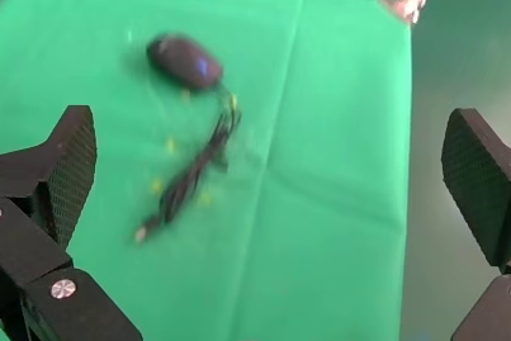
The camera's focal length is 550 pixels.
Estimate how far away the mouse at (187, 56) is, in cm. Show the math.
True size ≈ 5.1 cm
Endpoints: (173, 80), (197, 42)
Size in pixels = √((197 - 173)² + (80 - 42)²) = 45 px
Depth = focal length · true size / size in pixels = 550 · 5.1 / 45 = 62.3 cm
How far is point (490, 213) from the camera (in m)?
0.131
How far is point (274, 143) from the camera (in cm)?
61.7
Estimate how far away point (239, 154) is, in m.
0.606
